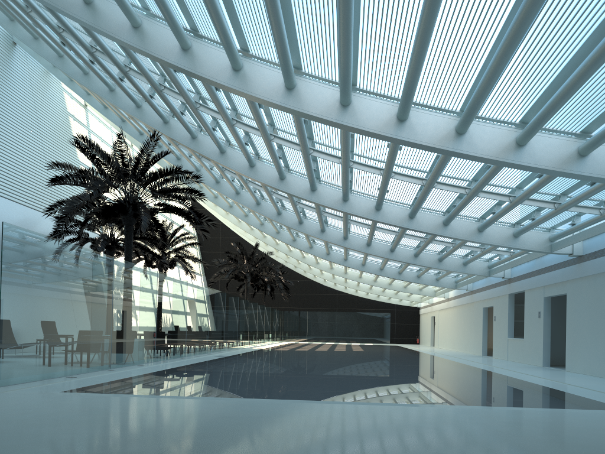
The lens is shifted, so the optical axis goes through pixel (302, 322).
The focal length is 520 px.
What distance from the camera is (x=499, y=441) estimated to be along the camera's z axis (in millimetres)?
4905

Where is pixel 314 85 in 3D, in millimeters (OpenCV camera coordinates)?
(189, -3893, 8449)

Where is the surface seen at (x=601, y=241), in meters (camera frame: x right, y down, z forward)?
(7.49, -2.04, 12.90)

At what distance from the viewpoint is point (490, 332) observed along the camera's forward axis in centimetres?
3831

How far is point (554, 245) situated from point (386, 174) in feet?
18.7

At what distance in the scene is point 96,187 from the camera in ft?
44.8

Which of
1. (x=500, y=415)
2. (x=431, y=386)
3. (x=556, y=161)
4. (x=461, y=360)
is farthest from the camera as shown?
(x=461, y=360)

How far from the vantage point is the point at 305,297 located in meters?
45.6

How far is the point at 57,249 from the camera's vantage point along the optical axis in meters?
9.77

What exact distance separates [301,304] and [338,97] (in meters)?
37.3

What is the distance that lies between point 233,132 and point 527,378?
9182 millimetres

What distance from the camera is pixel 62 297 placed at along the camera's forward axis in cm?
998

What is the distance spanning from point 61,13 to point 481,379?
11159 millimetres

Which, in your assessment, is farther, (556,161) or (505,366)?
(505,366)

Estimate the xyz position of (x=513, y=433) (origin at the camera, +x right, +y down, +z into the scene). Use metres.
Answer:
(2.17, 1.14, 5.30)

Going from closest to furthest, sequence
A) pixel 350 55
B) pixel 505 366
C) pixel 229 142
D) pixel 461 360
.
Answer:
pixel 350 55 → pixel 229 142 → pixel 505 366 → pixel 461 360

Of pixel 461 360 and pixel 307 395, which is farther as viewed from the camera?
pixel 461 360

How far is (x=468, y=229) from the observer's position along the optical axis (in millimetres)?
14238

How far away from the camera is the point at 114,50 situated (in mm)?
12108

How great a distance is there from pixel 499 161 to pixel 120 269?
8.81 metres

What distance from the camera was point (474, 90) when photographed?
24.9 ft

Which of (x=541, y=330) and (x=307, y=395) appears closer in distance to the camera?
(x=307, y=395)

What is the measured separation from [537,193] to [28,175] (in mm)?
19230
